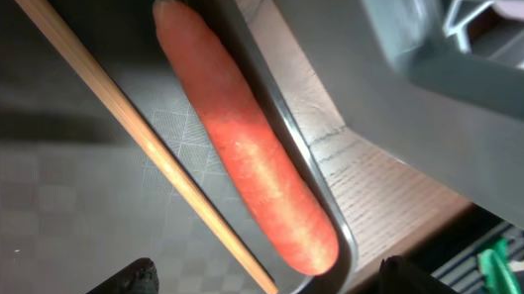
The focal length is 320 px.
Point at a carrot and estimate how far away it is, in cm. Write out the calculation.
Location: (281, 203)
Opposite edges: (217, 150), (267, 120)
Span in pixels = √((267 − 217)² + (150 − 120)²) = 58 px
Actual span ≈ 2.2 cm
Distance from the camera = focal length × actual span ÷ span in pixels = 320 × 2.2 ÷ 58 = 12.1 cm
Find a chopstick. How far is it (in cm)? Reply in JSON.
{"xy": [33, 4], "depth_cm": 9.6}
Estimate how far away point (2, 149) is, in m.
0.11
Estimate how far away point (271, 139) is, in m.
0.12
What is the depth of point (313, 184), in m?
0.15
